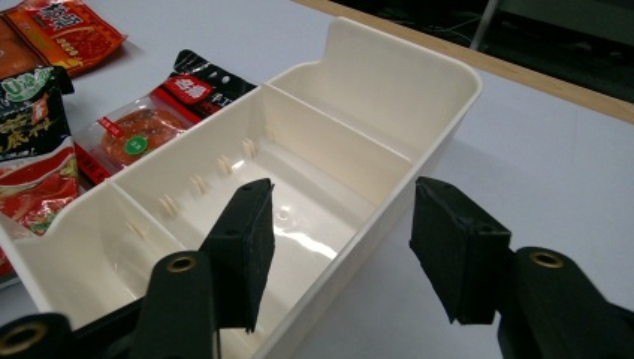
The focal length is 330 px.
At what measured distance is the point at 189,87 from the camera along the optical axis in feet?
1.02

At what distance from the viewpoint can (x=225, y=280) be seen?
0.07 m

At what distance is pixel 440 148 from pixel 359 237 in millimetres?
83

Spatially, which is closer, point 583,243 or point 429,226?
point 429,226

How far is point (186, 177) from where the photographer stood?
0.23 m

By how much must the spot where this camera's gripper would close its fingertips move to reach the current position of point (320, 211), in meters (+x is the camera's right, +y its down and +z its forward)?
(-0.006, 0.017, 0.125)

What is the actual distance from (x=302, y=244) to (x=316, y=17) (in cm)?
34.2

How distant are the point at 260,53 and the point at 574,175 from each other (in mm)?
333

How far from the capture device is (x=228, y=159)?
25.1 cm

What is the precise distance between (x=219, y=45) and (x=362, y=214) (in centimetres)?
28.0

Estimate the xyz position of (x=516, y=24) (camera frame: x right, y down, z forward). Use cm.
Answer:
(109.7, -84.9, 176.8)

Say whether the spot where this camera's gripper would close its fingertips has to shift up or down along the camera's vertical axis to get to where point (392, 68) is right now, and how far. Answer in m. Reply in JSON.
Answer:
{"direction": "up", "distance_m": 0.088}

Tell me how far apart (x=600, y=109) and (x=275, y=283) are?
1.276 feet

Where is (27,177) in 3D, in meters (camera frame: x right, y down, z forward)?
(-0.196, -0.001, 0.219)

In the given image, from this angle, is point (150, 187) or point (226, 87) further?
point (226, 87)

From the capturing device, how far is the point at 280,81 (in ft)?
0.85

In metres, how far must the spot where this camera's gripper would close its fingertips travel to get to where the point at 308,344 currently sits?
0.11

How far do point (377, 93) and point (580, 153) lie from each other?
0.20 meters

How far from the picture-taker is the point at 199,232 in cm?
22.5

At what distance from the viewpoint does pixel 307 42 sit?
0.39 metres

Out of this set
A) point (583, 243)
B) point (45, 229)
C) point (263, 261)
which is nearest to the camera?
point (263, 261)

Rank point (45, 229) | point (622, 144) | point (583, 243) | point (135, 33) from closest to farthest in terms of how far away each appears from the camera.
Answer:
1. point (45, 229)
2. point (583, 243)
3. point (622, 144)
4. point (135, 33)

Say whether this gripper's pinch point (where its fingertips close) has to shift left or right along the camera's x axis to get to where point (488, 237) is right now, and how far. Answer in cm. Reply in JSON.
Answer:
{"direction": "right", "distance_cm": 2.7}

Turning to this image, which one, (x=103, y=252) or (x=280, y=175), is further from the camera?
(x=280, y=175)

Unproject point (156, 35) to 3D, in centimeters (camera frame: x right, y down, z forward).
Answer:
(-19.6, -17.6, 39.5)

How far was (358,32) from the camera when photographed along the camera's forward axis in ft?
0.78

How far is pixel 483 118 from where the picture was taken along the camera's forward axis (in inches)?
12.31
